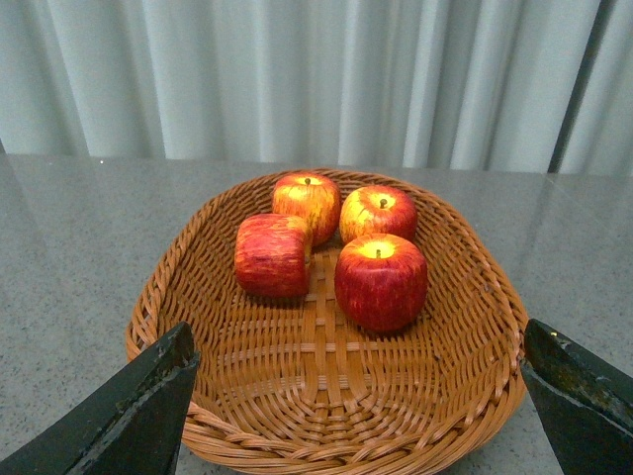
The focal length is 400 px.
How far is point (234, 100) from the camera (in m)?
0.656
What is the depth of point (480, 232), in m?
0.468
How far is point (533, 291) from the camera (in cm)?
36.8
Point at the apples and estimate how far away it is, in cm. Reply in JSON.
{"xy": [381, 280], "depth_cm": 26.0}
